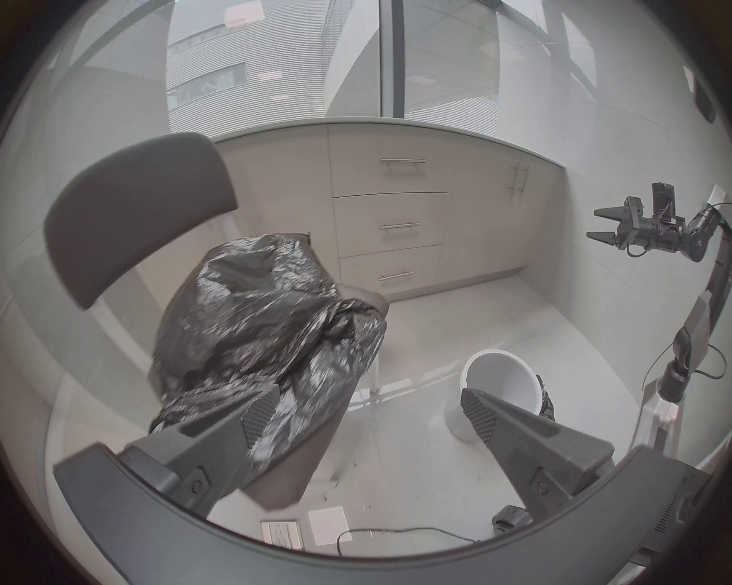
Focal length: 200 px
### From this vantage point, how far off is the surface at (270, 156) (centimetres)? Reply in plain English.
The distance between the lens and the surface at (270, 156) is 45.3 cm.

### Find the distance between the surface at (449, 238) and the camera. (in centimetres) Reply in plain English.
Measured from the camera, the surface at (449, 238) is 79.7 cm away.

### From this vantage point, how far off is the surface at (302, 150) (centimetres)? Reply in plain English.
The camera depth at the surface at (302, 150) is 46.9 cm.

